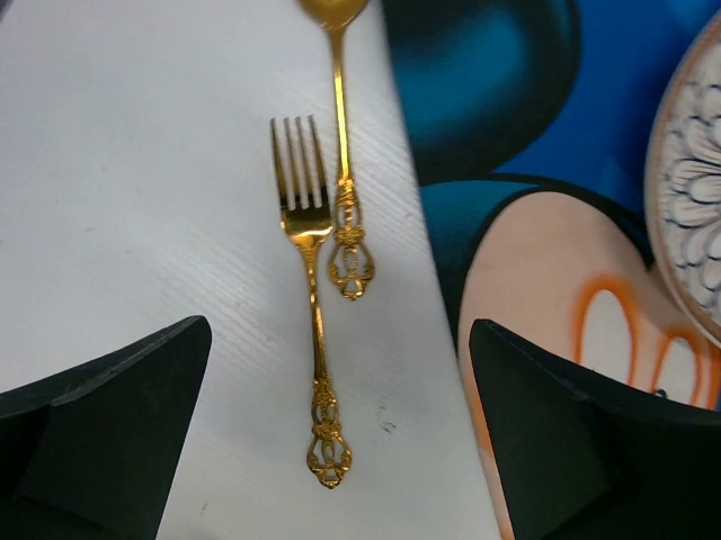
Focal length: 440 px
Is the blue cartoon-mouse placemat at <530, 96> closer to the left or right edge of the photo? right
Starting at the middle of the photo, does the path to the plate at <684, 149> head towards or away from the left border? away from
